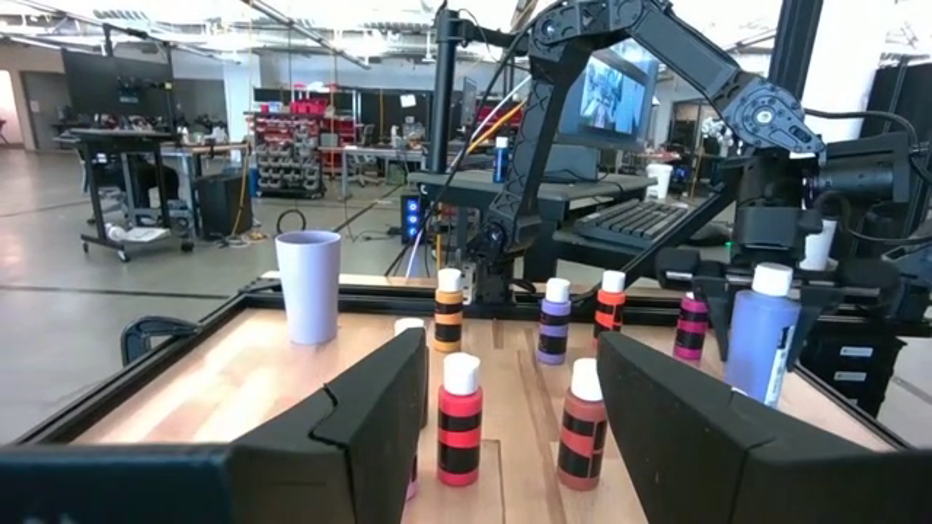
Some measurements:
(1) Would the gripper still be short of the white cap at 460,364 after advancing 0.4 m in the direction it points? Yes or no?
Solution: no
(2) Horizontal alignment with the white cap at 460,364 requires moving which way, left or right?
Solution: Left for the white cap at 460,364.
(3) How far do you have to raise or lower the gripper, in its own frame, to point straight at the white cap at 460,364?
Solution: Move the gripper 0.130 m down.
